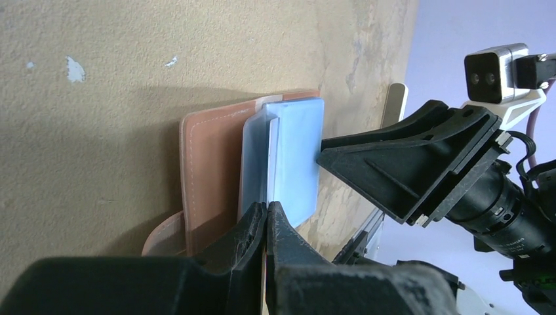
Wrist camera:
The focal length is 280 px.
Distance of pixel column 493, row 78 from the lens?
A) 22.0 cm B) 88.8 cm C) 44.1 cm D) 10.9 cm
A) 22.0 cm
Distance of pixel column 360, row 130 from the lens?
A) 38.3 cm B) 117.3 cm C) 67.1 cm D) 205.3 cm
A) 38.3 cm
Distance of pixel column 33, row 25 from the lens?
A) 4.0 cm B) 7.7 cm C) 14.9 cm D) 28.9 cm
B) 7.7 cm
